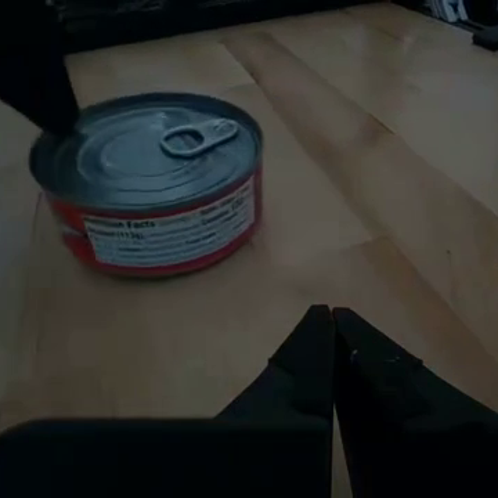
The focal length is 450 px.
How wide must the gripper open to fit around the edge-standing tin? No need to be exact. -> 77 mm.
